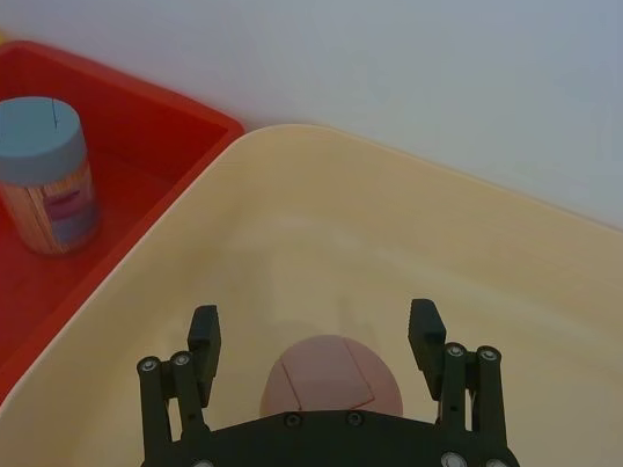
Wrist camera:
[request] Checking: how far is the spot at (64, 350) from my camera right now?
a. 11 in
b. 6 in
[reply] b
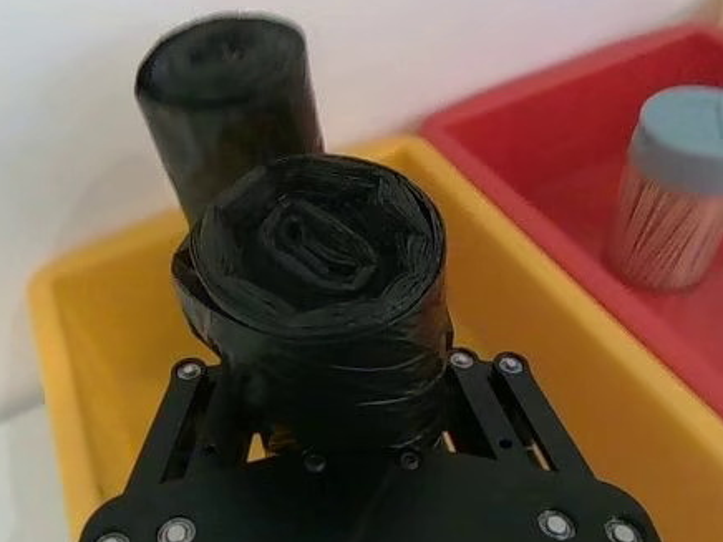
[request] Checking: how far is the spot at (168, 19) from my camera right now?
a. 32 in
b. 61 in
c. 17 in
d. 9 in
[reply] d
